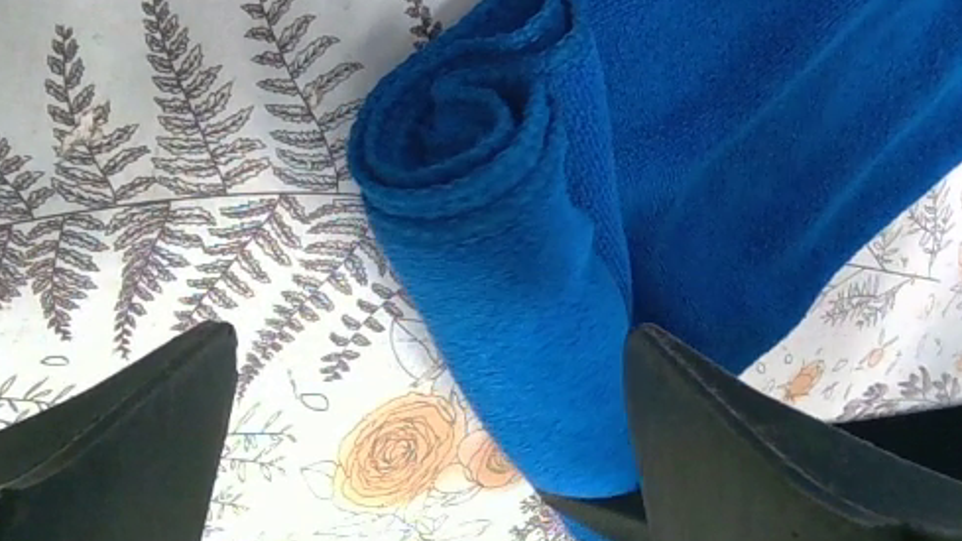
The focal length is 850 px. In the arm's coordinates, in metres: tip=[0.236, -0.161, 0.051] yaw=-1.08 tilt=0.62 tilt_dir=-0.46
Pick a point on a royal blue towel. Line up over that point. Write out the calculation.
Royal blue towel: at (719, 81)
Spot straight below the gripper: (321, 225)
Error right in the picture ≈ 0.106 m
Error up in the picture ≈ 0.016 m
Picture right, in the arm's axes = (cos(yaw), sin(yaw)) = (cos(-1.08), sin(-1.08)) = (0.471, -0.882)
Picture up, in the arm's axes = (-sin(yaw), cos(yaw)) = (0.882, 0.471)
Move = error right × picture right + error up × picture up = 0.106 × (0.471, -0.882) + 0.016 × (0.882, 0.471) = (0.064, -0.086) m
Goal = tip + move = (0.236, -0.161) + (0.064, -0.086) = (0.300, -0.247) m
Distance to move = √(0.064² + (-0.086)²) = 0.107 m
Already lined up (within 0.02 m)? 0.107 ≥ 0.02, so no
